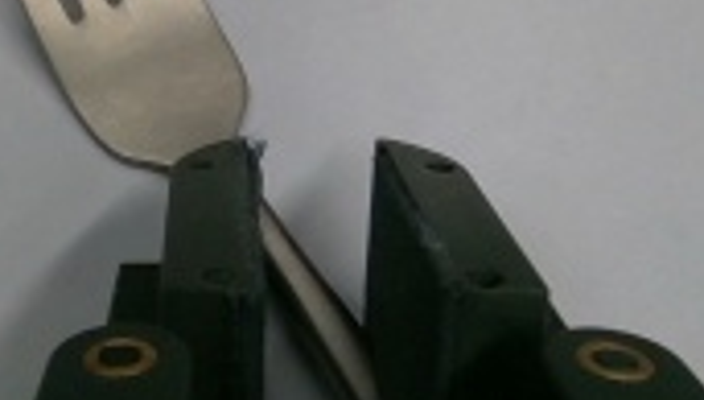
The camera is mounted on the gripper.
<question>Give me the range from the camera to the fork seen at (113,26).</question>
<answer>About 119 millimeters.</answer>
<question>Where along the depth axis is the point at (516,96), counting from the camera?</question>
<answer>About 130 millimeters.</answer>
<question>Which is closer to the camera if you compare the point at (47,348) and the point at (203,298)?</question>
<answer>The point at (203,298).</answer>
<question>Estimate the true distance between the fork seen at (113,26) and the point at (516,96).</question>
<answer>About 57 millimeters.</answer>
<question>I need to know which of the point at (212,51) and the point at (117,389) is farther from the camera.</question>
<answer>The point at (212,51).</answer>
